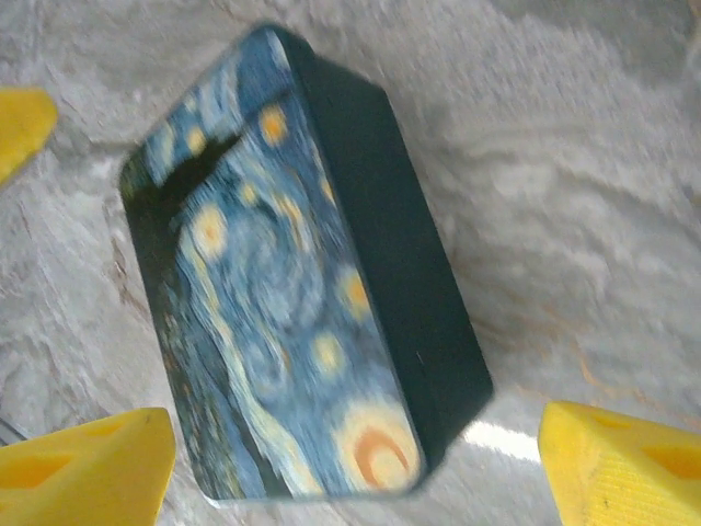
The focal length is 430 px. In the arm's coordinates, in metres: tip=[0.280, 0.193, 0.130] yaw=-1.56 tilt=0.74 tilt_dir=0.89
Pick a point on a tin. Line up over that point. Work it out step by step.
Tin: at (286, 285)
Where the gripper would land: (506, 340)
Offset right in the picture ~ -0.057 m
Offset up in the picture ~ 0.027 m
Picture right, in the arm's axes = (cos(yaw), sin(yaw)) = (cos(-1.56), sin(-1.56)) = (0.011, -1.000)
Picture up, in the arm's axes = (-sin(yaw), cos(yaw)) = (1.000, 0.011)
Move = offset right * picture right + offset up * picture up = -0.057 * (0.011, -1.000) + 0.027 * (1.000, 0.011) = (0.026, 0.057) m
Target = tip + move = (0.280, 0.193) + (0.026, 0.057) = (0.306, 0.250) m
Distance to move = sqrt(0.026**2 + 0.057**2) = 0.063 m
Lined up before the move (within 0.02 m)? 0.063 >= 0.02, so no
